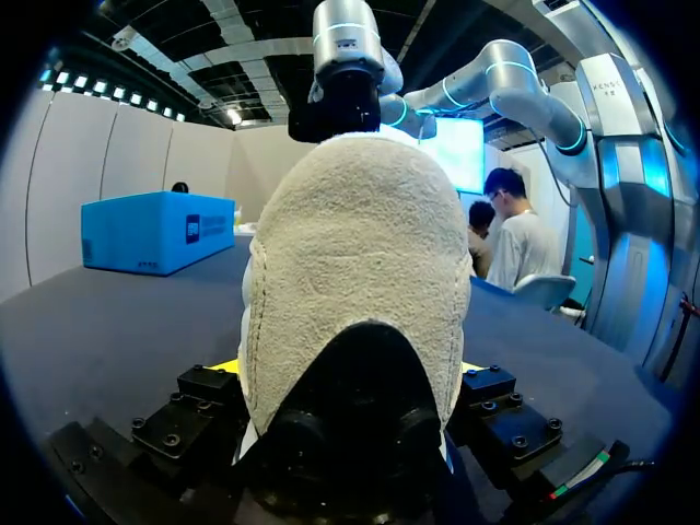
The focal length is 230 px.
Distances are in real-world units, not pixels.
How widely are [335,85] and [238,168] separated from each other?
2.636 meters

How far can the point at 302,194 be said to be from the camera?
61mm

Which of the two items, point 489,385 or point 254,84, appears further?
point 254,84

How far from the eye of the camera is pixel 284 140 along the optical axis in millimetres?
2191

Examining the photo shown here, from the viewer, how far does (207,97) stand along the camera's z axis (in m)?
3.350

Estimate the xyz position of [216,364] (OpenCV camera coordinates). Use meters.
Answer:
(-0.094, 0.069, 0.135)

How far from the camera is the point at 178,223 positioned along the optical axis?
0.325 m

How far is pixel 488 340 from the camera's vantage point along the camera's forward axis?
0.657ft

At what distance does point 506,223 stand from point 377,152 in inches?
37.32

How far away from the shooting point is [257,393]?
5.7cm

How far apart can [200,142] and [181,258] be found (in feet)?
8.030

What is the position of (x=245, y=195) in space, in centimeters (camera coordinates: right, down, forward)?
(-117.2, -82.9, 237.4)

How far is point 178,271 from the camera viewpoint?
32.8cm

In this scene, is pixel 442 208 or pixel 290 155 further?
pixel 290 155

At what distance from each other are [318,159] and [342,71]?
22.8 centimetres

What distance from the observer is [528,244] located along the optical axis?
0.680m

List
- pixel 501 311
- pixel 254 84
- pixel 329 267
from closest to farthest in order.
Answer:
pixel 329 267 → pixel 501 311 → pixel 254 84

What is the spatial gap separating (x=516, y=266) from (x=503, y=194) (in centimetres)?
39.8

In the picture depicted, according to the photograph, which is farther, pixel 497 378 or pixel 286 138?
pixel 286 138

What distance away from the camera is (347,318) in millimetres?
55

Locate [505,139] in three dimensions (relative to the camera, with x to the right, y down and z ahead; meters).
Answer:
(2.800, -2.278, 2.924)

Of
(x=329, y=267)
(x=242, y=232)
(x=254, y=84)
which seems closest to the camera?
(x=329, y=267)

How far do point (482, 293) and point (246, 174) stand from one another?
8.706 feet
